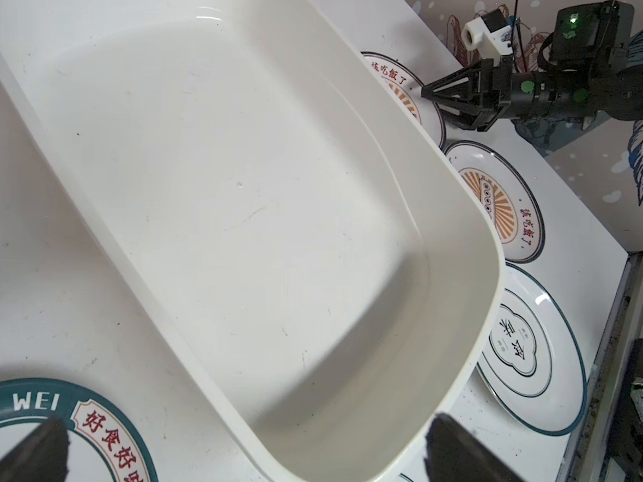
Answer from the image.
please estimate depth for the surface at column 418, row 416
In millimetres, please.
Answer:
About 291mm.
Distance of the surface at column 236, row 87 from the lens, in millimetres?
Answer:
About 416mm.
The surface at column 620, row 374 is how far from the surface at column 31, row 55, in millimetres?
Answer:
About 780mm.
Say the depth of the surface at column 620, row 374. In millimetres, please.
Answer:
About 585mm.
How far does the surface at column 31, row 55 lie from the point of view of this shot, in millimetres?
Answer:
About 282mm.
Tell me the distance from the viewpoint to the surface at column 586, row 325. In millimetres, please.
Answer:
About 592mm.
Estimate the true distance between the surface at column 335, row 19 and the surface at column 586, row 325. In millimetres, please.
Answer:
About 546mm.
